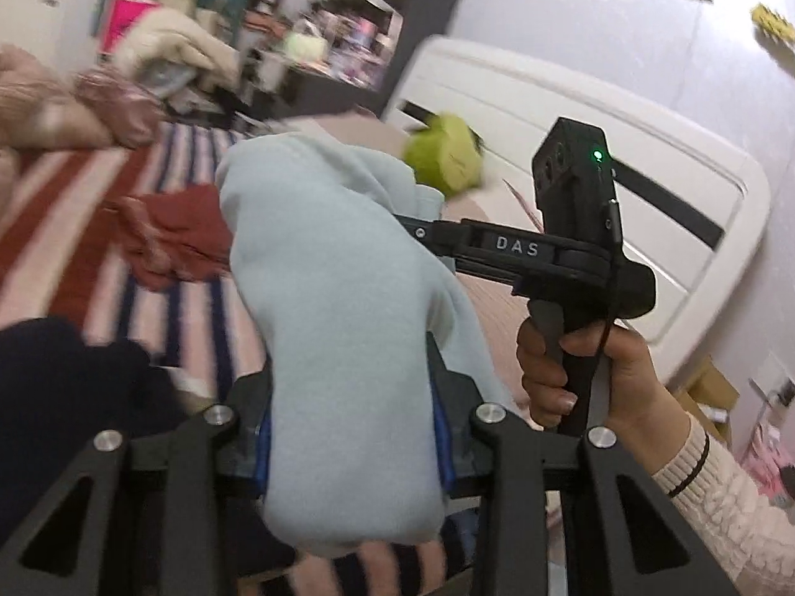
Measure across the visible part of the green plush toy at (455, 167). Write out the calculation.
Physical size ≈ 23.7 cm
Edge pixels: (420, 128), (475, 189)
Size in pixels = √((475 − 420)² + (189 − 128)²) = 82 px
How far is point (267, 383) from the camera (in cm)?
9.6
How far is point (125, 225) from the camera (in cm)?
54.5
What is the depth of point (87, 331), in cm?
39.9
